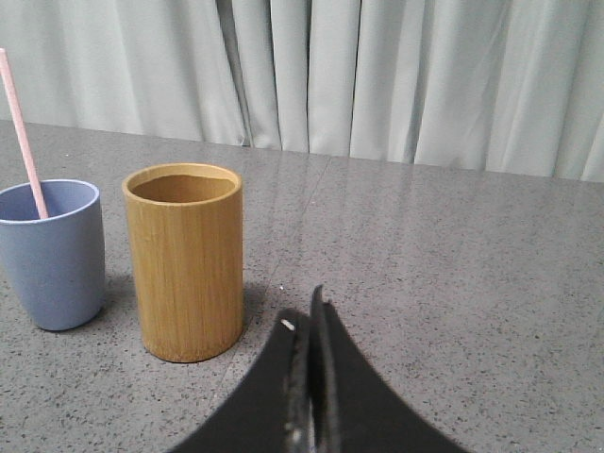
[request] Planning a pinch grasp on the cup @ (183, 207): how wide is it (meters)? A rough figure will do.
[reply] 0.08 m
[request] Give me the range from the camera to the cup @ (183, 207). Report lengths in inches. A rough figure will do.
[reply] 12 in
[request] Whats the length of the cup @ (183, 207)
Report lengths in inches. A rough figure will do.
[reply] 6 in
